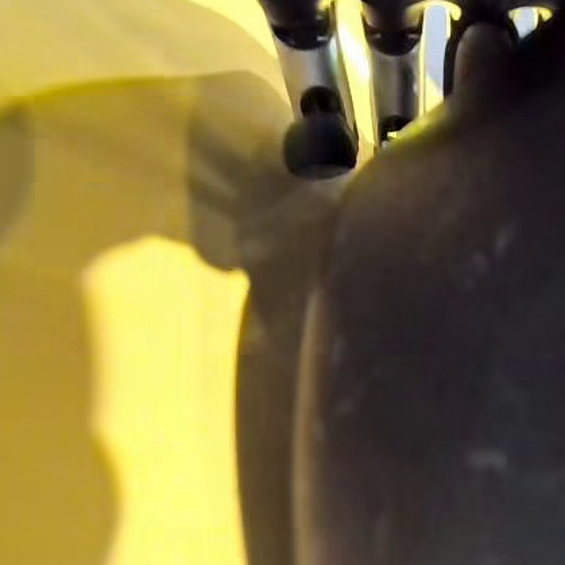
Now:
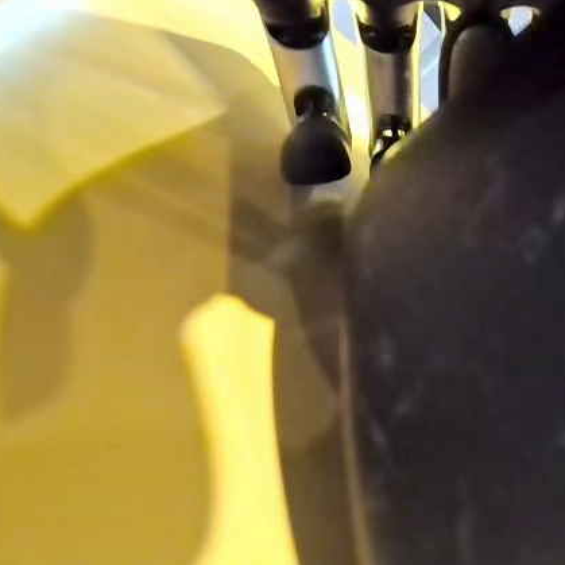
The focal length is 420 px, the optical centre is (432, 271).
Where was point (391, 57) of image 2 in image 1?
on the gripper
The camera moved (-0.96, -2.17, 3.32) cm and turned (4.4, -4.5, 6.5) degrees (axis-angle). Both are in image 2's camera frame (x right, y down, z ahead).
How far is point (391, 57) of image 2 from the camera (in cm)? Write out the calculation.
In image 1: it moves with the camera, so can't triangulate
Depth ≈ 11.2 cm
